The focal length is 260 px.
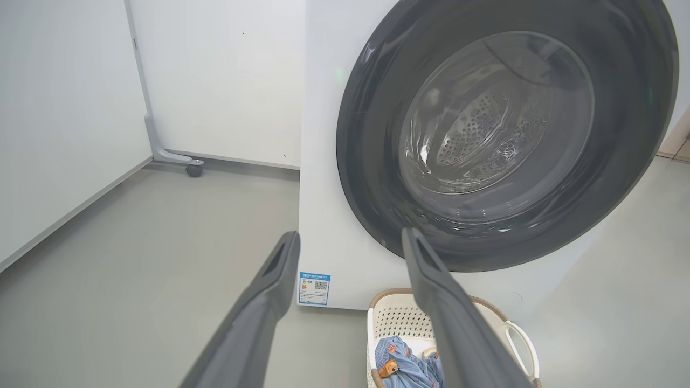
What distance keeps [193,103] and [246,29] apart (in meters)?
0.332

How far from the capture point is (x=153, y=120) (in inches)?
38.83

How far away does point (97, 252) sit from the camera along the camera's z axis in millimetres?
707

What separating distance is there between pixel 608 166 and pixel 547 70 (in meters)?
0.192

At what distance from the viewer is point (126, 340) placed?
0.540 meters

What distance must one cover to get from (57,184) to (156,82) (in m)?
0.463

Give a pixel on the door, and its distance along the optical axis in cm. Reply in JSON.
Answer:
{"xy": [501, 134], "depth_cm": 46.3}

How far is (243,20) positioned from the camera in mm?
814

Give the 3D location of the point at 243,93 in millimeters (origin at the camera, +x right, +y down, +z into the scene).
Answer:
(-362, -403, 938)

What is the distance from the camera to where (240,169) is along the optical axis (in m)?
1.178

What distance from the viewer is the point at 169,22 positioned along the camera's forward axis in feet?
2.671

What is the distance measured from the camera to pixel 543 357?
638 millimetres

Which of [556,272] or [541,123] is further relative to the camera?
[556,272]

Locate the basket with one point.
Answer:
[517,339]

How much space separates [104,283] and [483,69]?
3.049ft

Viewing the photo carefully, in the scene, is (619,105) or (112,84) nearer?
(619,105)

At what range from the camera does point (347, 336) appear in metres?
0.626

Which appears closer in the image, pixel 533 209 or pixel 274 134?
pixel 533 209

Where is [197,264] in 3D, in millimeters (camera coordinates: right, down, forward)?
(-413, 163, 733)
